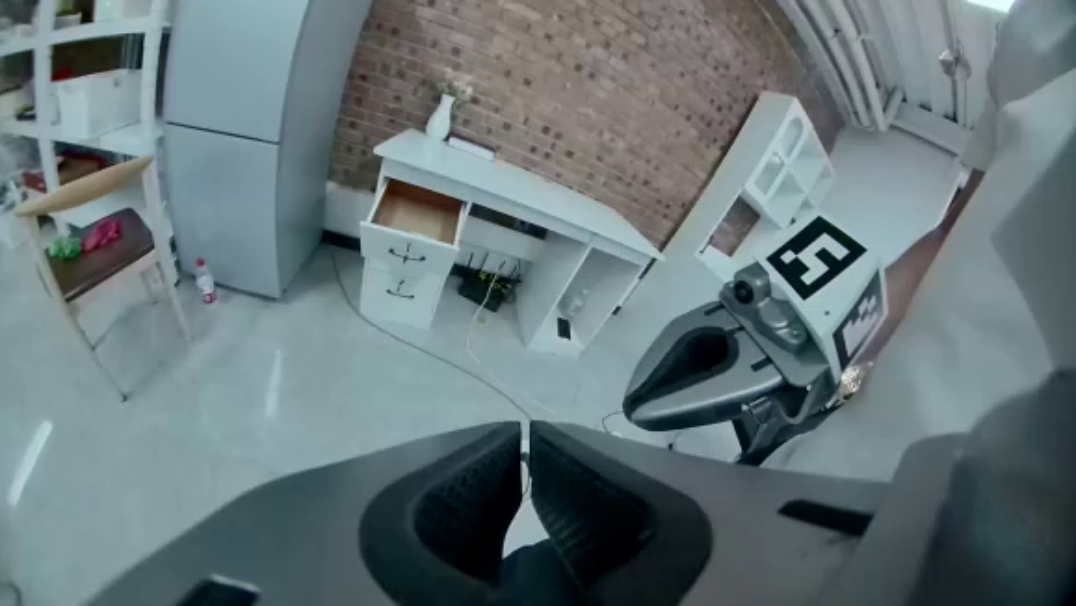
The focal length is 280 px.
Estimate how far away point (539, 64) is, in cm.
129.4
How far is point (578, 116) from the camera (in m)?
1.51
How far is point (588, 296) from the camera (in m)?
1.75
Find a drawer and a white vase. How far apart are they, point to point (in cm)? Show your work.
Drawer: pixel (391, 294), depth ≈ 121.4 cm
White vase: pixel (441, 119), depth ≈ 126.5 cm
Difference in the image plane ≈ 89.7 cm
Depth difference = 126.5 − 121.4 = 5.1 cm
Straight-line distance = √(difference in the image plane² + depth difference²) = √(89.7² + 5.1²) = 89.8 cm
